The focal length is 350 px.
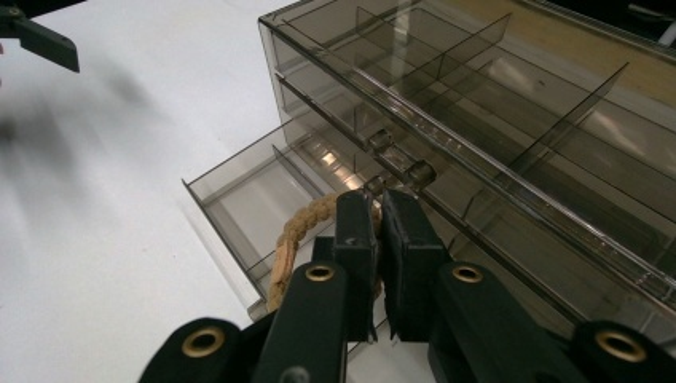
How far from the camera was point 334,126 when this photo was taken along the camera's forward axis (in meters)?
0.197

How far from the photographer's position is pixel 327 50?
0.173 metres

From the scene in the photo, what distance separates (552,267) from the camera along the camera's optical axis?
125 millimetres

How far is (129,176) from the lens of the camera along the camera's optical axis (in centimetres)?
27.6

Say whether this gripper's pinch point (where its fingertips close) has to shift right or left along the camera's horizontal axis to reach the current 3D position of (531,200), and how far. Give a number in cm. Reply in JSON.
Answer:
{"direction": "right", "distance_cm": 5.8}

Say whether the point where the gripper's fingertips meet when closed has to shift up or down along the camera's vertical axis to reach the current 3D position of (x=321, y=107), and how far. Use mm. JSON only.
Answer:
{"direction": "up", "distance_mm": 54}

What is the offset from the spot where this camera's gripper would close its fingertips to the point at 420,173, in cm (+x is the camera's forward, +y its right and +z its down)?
(3.3, 2.6, -1.4)

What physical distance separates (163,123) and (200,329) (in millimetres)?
296

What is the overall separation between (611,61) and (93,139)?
1.256ft

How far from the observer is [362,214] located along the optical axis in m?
0.088

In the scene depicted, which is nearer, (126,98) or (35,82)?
(126,98)

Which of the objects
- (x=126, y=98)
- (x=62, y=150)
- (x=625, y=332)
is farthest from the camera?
(x=126, y=98)

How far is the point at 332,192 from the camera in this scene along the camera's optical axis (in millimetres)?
250

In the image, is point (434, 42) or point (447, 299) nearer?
point (447, 299)

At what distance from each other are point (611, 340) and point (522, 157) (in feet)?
0.356

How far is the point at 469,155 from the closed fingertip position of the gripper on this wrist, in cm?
4.9

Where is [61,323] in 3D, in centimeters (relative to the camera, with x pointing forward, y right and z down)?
(21.1, -16.9, 8.1)

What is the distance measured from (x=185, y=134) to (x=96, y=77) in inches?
5.95

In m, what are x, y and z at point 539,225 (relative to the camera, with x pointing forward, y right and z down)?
(0.117, 0.069, 0.012)

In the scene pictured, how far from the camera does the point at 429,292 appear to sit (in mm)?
73

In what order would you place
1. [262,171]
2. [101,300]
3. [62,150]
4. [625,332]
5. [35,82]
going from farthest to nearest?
[35,82] → [62,150] → [262,171] → [101,300] → [625,332]

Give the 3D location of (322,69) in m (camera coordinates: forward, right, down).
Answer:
(0.170, -0.007, -0.060)

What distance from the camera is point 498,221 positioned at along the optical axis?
0.441 feet

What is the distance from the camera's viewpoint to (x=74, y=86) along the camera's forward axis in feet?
1.151

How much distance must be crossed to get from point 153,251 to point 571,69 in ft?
0.943

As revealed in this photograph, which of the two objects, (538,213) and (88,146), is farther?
(88,146)

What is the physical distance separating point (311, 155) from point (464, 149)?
0.154 meters
